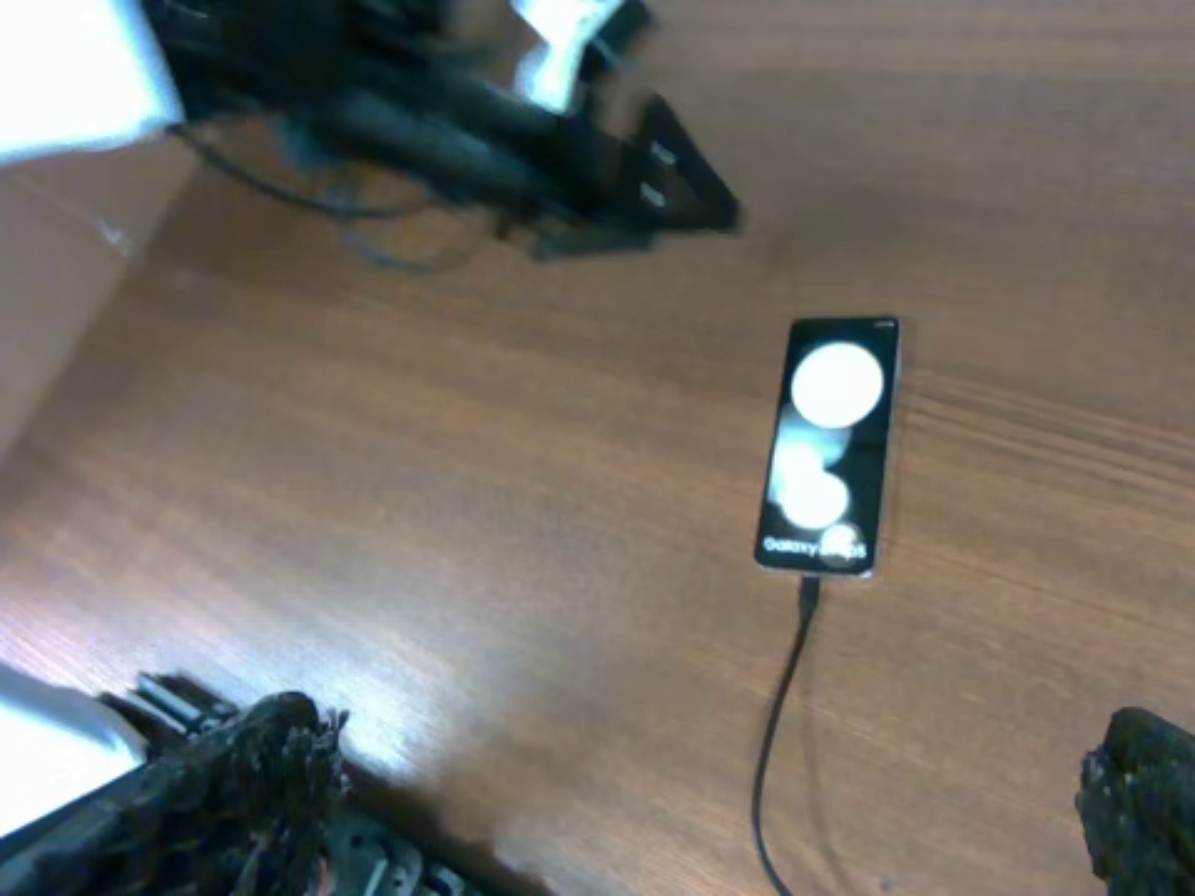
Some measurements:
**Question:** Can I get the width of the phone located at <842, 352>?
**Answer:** About 68 millimeters

